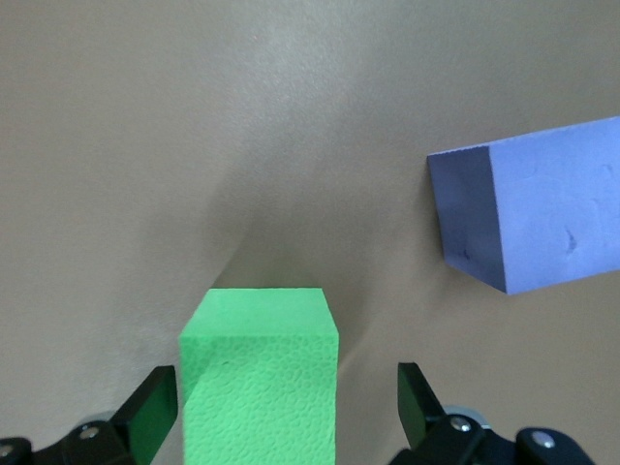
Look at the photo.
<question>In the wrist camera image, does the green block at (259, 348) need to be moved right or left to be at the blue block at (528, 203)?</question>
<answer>Right.</answer>
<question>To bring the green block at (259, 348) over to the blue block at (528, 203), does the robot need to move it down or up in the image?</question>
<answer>Up.</answer>
